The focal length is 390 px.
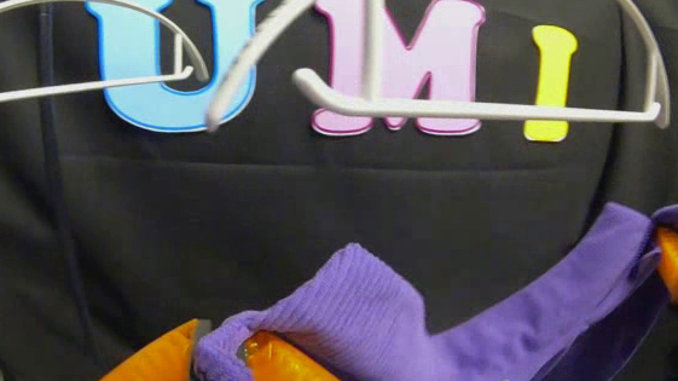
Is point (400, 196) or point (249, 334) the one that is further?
point (400, 196)

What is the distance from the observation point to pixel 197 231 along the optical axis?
0.73m

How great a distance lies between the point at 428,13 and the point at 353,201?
448 millimetres

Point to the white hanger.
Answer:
[436, 26]

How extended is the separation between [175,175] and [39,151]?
315 millimetres

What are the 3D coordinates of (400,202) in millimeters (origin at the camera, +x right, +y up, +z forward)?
(127, -30, 787)

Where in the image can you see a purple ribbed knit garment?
[486, 339]

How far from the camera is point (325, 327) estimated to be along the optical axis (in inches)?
5.31

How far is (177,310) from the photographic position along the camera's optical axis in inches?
30.72

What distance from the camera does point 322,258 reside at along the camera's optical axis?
2.616ft

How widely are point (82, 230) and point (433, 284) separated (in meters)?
0.80

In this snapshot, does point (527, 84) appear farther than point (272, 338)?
Yes

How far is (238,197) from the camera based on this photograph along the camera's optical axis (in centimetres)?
72.5

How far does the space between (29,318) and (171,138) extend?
75.2 cm

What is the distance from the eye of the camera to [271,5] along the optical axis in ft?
2.08

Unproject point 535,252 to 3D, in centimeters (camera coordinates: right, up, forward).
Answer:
(53.7, -19.7, 92.8)

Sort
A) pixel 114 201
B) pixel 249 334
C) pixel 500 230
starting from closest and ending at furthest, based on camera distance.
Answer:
pixel 249 334
pixel 114 201
pixel 500 230

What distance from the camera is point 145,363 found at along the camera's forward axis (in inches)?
3.83

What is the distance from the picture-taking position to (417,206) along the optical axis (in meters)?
0.80
